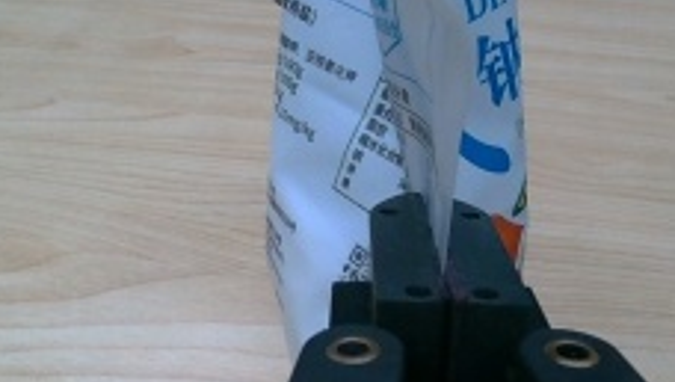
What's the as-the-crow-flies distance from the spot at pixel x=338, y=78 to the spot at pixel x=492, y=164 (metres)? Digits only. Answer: 0.034
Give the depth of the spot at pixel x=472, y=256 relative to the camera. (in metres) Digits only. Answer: 0.091
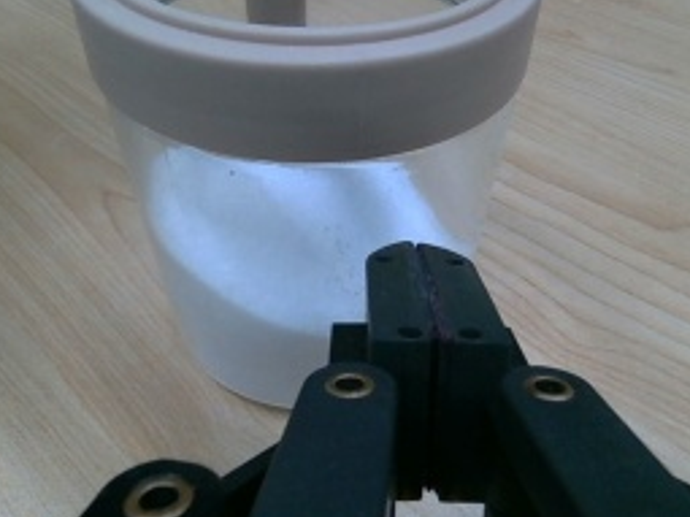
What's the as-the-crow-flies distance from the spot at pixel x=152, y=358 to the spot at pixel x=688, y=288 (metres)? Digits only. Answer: 0.154
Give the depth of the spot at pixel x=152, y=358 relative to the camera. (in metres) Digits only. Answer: 0.151
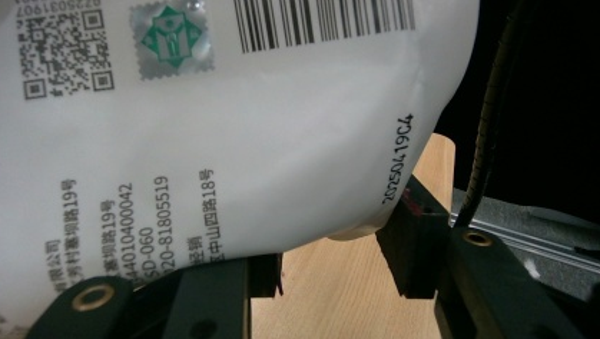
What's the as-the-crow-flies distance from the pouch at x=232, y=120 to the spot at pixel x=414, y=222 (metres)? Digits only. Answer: 0.048
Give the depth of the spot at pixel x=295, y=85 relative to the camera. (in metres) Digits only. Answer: 0.060
